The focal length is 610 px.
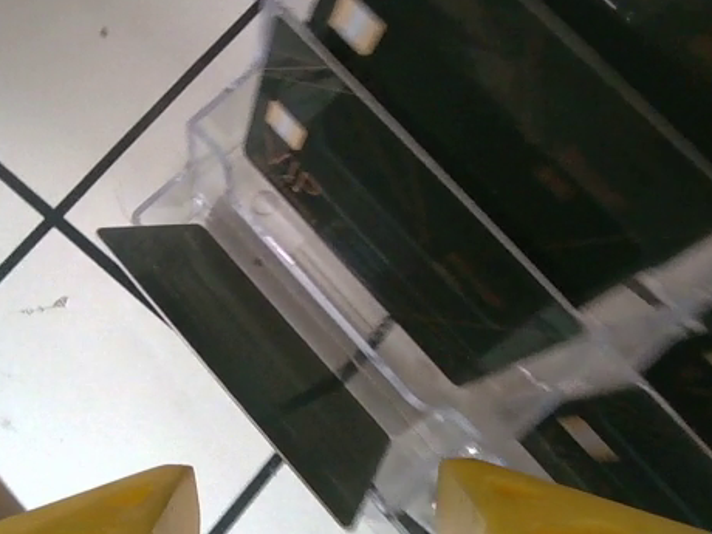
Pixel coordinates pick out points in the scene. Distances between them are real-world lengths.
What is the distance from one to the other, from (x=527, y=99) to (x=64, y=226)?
0.140 m

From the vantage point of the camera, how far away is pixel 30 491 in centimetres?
16.5

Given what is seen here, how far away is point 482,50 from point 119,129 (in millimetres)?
125

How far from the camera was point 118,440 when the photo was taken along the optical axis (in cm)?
17.1

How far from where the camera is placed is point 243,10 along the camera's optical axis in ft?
0.664

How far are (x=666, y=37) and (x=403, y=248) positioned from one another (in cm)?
6.2

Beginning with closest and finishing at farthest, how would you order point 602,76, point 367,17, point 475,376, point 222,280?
point 602,76, point 367,17, point 475,376, point 222,280

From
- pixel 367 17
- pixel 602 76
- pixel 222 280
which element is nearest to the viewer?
pixel 602 76

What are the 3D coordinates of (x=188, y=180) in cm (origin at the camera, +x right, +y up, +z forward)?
(-5.3, 2.7, 18.8)

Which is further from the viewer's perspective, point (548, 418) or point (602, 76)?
point (548, 418)

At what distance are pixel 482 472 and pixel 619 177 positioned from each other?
0.186ft

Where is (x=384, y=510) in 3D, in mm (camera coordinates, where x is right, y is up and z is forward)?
(8, -69, 175)

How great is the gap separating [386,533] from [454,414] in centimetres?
3.9

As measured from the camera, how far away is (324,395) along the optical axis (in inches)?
6.49

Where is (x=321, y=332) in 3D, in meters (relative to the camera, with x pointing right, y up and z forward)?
(-0.011, -0.019, 0.183)

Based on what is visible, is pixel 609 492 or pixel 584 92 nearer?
pixel 584 92

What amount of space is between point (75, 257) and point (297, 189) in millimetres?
77

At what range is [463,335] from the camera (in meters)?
0.141

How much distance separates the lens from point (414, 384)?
18.3 cm

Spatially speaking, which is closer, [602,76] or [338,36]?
[602,76]

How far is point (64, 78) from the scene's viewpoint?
7.51 inches

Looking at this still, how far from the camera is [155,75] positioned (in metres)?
0.194

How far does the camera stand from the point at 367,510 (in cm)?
17.5
